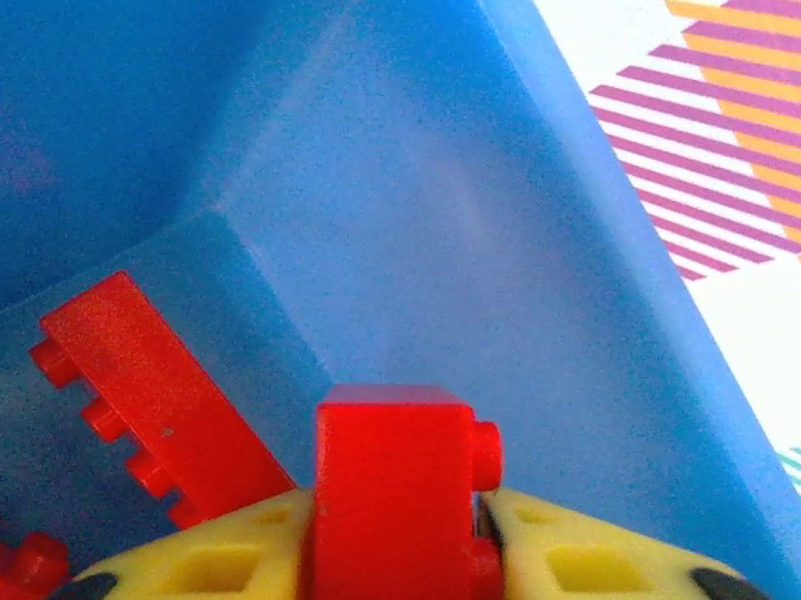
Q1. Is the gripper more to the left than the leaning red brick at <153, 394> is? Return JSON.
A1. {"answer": false}

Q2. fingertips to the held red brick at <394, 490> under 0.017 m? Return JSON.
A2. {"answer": false}

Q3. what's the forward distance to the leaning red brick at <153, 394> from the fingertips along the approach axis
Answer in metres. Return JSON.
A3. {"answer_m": 0.026}

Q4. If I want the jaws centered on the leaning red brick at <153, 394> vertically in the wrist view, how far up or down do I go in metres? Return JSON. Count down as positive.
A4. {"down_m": -0.007}

